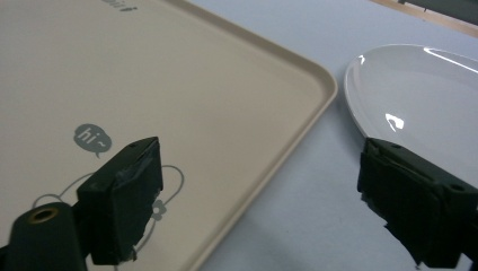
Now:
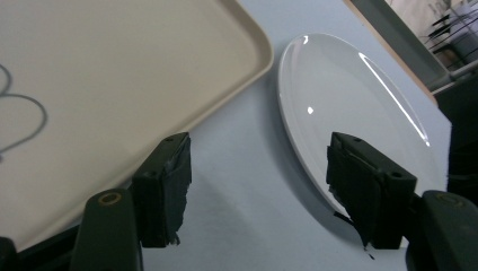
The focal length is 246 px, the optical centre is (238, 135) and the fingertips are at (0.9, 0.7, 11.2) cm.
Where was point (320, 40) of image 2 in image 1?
[378, 53]
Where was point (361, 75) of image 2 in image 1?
[438, 69]
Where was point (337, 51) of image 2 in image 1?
[400, 56]
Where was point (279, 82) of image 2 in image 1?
[348, 104]
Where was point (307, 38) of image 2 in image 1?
[363, 57]
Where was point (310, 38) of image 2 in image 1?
[367, 56]
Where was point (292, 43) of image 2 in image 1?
[350, 66]
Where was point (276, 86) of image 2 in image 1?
[348, 107]
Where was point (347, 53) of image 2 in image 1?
[412, 54]
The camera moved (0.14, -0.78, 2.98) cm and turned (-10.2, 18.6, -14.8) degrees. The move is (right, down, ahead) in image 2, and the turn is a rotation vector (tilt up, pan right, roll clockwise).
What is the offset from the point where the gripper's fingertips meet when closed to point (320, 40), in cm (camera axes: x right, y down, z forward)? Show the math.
Match in image 1: (378, 53)
Lens distortion: small
With the camera's turn undone = (378, 53) rotated by (10.2, -18.6, 14.8) degrees = (311, 43)
Disparity in x = 311 - 320 = -9 px, too small to triangulate
Depth by eye: about 24.3 cm
Right of the camera: about 8.2 cm
Down from the camera: about -9.5 cm
From the fingertips = (right, down, depth) - fingertips = (8.2, -9.5, 24.3) - (0.9, 0.7, 11.2) = (7.3, -10.2, 13.1) cm
Would the fingertips close on that exact spot? no
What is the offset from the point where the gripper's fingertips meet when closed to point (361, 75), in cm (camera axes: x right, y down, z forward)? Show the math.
Match in image 1: (438, 69)
Lens distortion: small, but the shift is too small to rely on once the turn is undone
Depth by eye: about 26.4 cm
Right of the camera = (x - centre x) * depth / focal length = (361 - 238) * 26.4 / 246 = 13.2 cm
Down from the camera = (y - centre y) * depth / focal length = (75 - 135) * 26.4 / 246 = -6.4 cm
From the fingertips = (right, down, depth) - fingertips = (13.2, -6.4, 26.4) - (0.9, 0.7, 11.2) = (12.3, -7.1, 15.2) cm
Would the fingertips close on that exact spot? no
